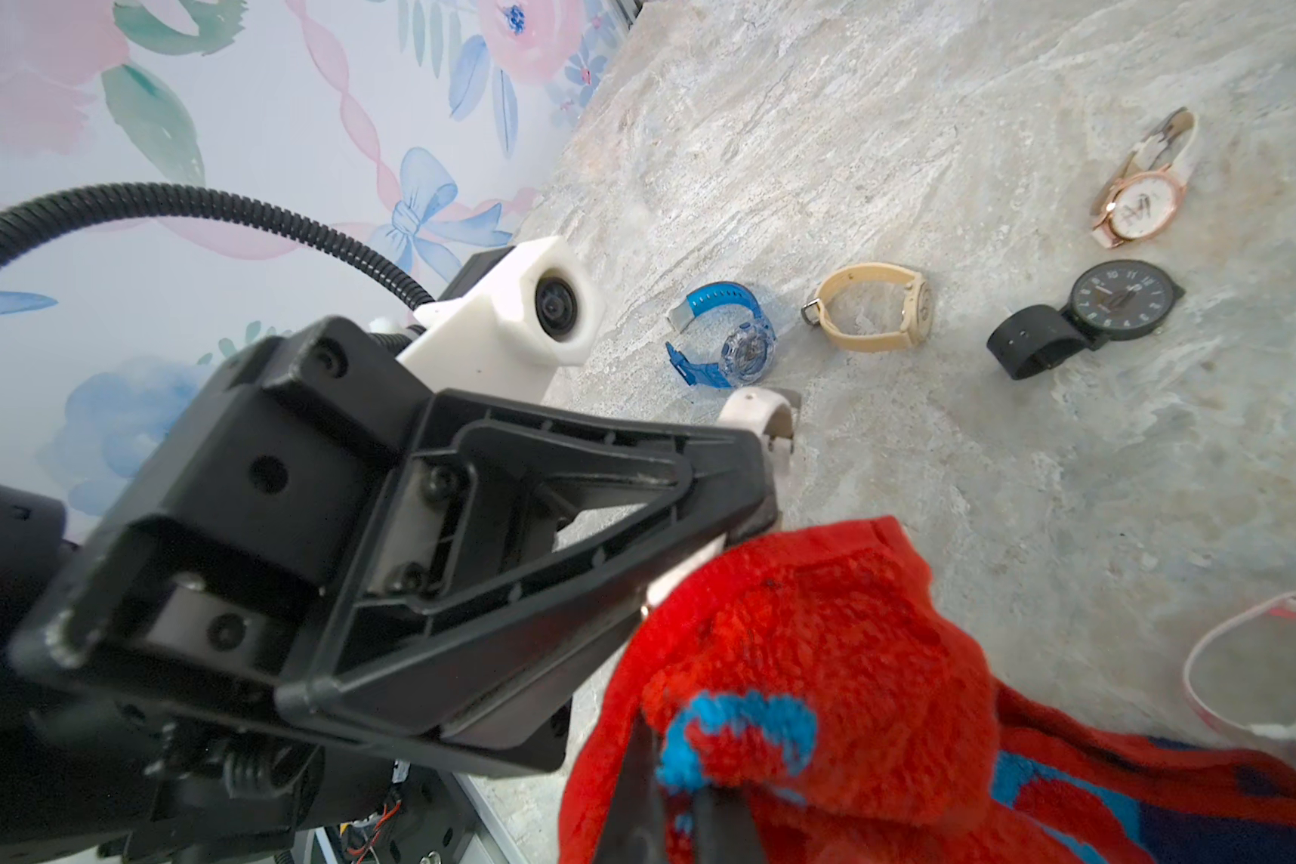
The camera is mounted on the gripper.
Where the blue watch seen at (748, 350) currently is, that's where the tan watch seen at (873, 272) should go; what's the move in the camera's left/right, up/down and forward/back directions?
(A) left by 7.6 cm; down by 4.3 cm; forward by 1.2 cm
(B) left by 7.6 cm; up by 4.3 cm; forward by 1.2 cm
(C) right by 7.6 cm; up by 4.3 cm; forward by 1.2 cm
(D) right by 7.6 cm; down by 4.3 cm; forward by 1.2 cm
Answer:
A
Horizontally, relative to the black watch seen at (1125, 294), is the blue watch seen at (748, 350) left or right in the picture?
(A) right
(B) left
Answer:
B
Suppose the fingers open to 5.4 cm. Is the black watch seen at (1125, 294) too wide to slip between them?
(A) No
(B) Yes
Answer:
A
